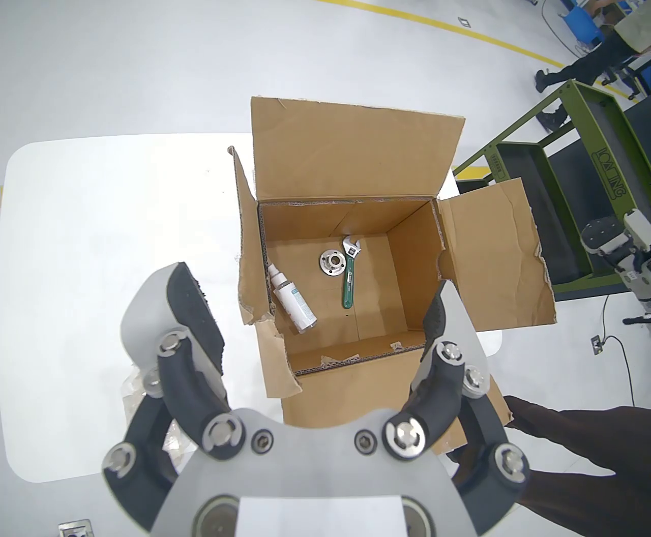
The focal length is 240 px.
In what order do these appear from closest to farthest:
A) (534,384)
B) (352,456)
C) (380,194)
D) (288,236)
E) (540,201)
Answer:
(352,456), (380,194), (288,236), (540,201), (534,384)

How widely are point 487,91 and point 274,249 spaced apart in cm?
218.2

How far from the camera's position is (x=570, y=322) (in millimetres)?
1437

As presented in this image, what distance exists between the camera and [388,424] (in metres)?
0.06

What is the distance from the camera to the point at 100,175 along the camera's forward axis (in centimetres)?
36.4

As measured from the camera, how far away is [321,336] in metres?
0.42

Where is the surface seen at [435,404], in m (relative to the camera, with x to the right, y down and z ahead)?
(0.033, 0.037, 0.067)

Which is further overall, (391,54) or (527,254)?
(391,54)

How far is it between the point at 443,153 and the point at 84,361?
57.0cm

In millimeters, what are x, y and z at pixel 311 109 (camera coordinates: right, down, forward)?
(-5, -151, 221)

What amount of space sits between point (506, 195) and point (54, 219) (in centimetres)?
65.1

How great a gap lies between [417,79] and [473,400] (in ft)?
6.35

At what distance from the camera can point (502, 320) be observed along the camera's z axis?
31.2 centimetres

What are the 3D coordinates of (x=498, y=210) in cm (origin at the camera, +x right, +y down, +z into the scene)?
(24.4, -8.3, 31.8)

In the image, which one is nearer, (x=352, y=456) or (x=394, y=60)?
(x=352, y=456)

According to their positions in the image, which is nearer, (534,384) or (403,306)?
(403,306)

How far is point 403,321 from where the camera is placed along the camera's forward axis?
450mm

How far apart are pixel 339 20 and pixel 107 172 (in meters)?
1.71

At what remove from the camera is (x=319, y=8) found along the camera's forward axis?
1.31 meters

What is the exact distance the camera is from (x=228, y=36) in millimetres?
1115

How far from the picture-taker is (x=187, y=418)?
64mm

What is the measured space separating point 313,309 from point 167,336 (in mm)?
346

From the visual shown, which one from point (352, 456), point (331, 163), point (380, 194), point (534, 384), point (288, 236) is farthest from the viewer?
point (534, 384)
